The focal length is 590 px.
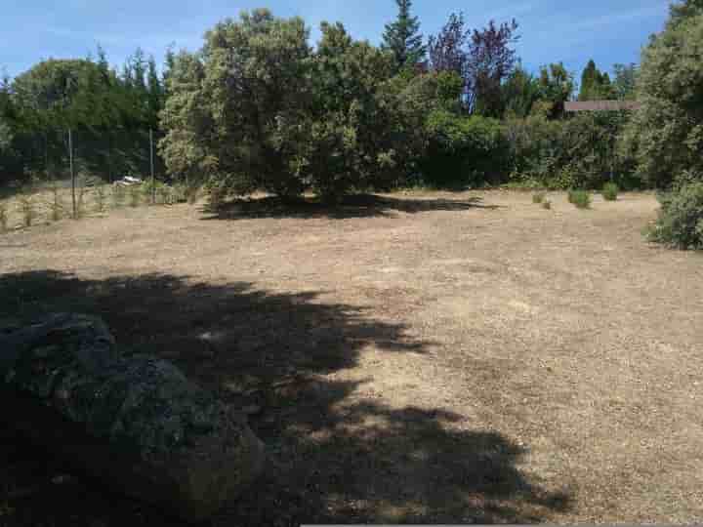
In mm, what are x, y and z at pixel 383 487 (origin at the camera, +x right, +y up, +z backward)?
(147, -1040, -2725)

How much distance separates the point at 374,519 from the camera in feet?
8.17

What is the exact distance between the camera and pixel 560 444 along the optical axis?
125 inches

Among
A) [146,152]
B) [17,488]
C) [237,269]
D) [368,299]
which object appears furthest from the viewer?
[146,152]

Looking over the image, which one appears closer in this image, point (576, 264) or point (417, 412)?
point (417, 412)

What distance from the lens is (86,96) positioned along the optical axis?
22266 millimetres

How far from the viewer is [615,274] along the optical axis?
7.25 metres

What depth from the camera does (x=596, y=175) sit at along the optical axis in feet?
68.8

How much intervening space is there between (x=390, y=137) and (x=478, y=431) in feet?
40.2

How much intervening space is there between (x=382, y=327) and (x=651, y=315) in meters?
2.65

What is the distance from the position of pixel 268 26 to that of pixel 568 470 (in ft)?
41.6

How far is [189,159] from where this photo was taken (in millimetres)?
13344

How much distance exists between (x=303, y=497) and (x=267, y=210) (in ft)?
39.9

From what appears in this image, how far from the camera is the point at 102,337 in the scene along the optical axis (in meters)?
2.81

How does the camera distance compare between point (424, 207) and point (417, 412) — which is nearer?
point (417, 412)

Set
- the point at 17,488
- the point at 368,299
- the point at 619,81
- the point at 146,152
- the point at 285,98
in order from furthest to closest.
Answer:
the point at 619,81 > the point at 146,152 > the point at 285,98 > the point at 368,299 > the point at 17,488

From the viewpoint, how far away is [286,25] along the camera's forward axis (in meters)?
13.5

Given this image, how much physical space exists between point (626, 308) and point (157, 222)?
370 inches

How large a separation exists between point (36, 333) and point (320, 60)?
42.2 feet

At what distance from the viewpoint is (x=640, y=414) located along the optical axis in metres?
3.57

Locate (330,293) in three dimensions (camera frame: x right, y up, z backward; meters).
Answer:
(-0.22, -0.31, -6.20)

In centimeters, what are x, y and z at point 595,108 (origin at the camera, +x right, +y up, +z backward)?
(894, 568, -2155)

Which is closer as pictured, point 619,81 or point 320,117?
point 320,117
